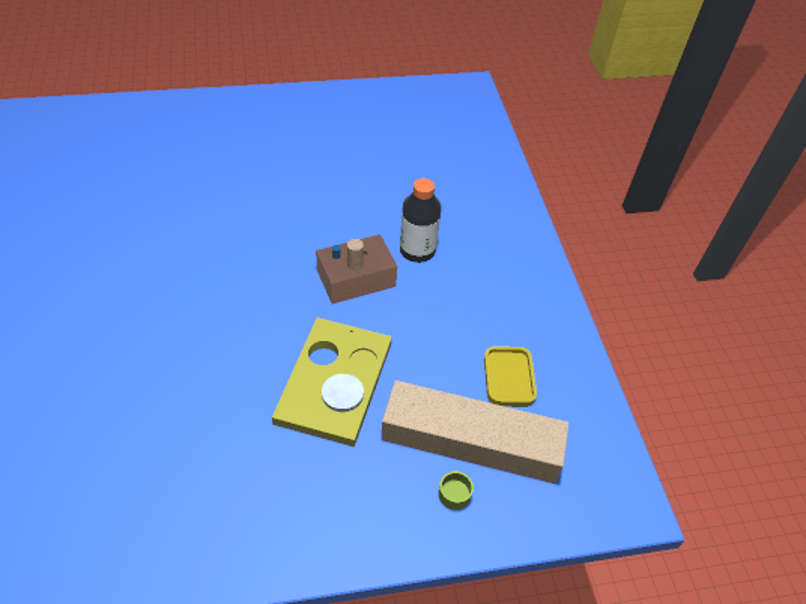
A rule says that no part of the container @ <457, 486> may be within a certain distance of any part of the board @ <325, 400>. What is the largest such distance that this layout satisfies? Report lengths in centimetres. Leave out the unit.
12.0

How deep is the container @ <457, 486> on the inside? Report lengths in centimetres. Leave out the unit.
1.9

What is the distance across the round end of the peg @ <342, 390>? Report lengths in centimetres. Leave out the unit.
5.4

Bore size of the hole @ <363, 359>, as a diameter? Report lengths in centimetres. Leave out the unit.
3.8

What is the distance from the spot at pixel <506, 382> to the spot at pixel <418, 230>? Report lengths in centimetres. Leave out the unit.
25.9

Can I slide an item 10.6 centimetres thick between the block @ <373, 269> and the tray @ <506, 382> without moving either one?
Yes

